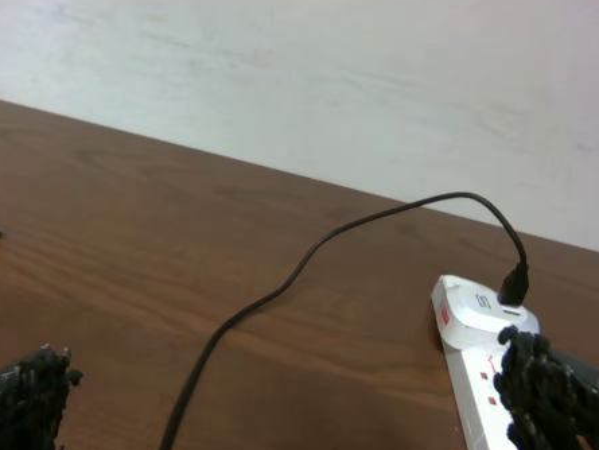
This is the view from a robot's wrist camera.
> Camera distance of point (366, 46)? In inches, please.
20.8 in.
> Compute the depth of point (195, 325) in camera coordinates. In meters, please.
It's 0.332 m away.
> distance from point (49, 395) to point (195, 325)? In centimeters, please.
roughly 25.1 cm
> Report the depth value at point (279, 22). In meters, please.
I'd estimate 0.525 m.
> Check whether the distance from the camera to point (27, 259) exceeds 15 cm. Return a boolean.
true
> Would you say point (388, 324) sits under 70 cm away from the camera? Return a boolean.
true
